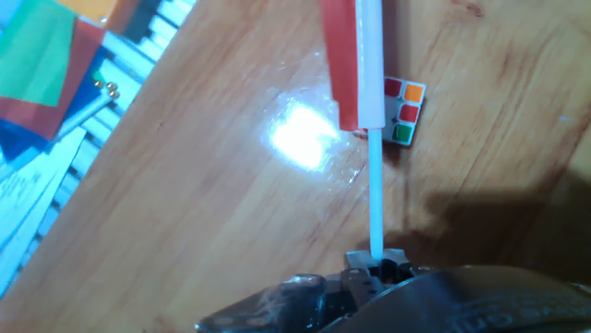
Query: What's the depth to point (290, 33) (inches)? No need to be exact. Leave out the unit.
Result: 17
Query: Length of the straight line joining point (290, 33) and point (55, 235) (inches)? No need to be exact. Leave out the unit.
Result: 14
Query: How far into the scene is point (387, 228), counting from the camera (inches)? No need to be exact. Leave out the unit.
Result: 17
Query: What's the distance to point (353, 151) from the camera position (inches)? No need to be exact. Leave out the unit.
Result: 17
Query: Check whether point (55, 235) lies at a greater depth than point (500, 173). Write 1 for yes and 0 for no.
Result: 1
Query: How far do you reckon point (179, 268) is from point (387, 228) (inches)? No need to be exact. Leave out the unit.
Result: 9
